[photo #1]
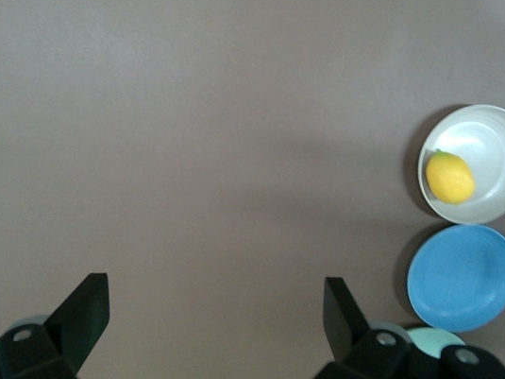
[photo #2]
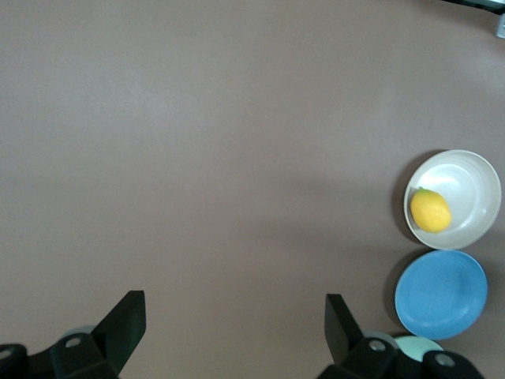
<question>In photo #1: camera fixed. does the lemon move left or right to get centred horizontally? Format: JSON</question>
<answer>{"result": "left"}</answer>
